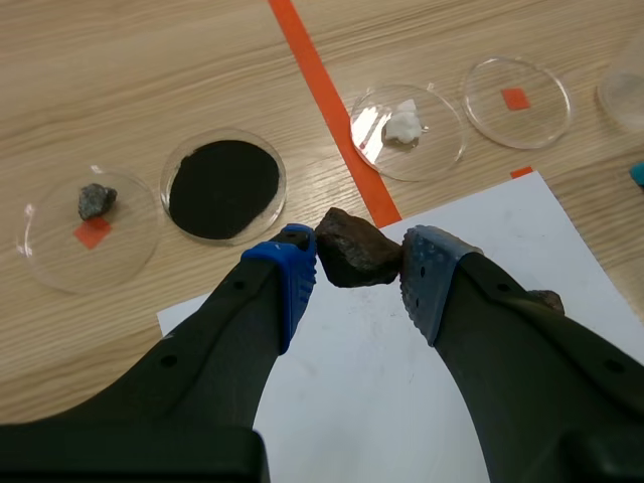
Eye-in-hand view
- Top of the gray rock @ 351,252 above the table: 13 centimeters.
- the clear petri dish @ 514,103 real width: 9 centimeters.
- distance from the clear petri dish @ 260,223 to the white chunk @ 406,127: 13 centimeters.
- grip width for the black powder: 7 centimeters.
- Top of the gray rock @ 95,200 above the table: 2 centimeters.
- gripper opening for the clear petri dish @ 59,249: 9 centimeters.
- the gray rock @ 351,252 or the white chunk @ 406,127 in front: The gray rock.
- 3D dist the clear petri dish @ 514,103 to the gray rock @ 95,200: 33 centimeters.
